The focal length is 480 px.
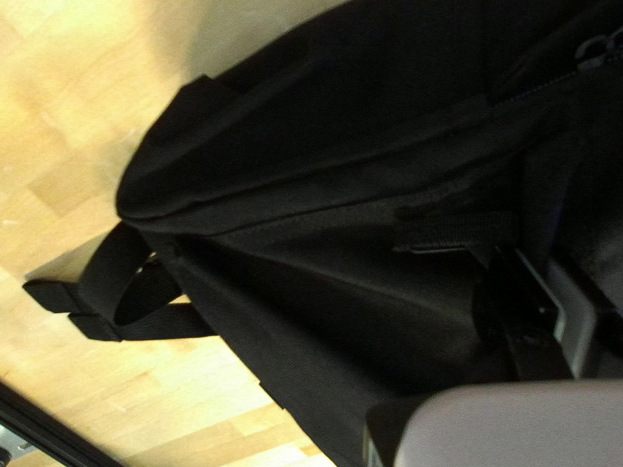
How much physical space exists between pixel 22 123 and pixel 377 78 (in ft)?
0.709

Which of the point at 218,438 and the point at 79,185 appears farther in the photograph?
the point at 218,438

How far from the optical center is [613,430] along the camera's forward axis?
69mm

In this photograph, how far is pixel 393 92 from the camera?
218mm

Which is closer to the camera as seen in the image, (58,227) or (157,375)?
(58,227)

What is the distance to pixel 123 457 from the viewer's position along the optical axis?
1.608 ft

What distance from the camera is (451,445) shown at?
7.0cm

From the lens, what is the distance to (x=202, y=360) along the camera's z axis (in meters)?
0.399

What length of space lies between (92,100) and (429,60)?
7.57 inches

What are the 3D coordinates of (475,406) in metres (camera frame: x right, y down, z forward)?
(0.026, 0.028, 0.075)

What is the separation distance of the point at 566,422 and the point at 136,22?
0.874 feet

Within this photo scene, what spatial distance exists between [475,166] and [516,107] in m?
0.029

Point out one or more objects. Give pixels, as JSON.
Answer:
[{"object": "zipper", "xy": [596, 49]}, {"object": "backpack", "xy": [311, 219]}]

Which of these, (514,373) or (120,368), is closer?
(514,373)

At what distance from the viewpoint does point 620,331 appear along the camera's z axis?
0.114 metres

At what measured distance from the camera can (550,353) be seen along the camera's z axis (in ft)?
0.347

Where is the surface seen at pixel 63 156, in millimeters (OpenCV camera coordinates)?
(-154, -48, 306)

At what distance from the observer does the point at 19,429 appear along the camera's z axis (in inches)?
17.72
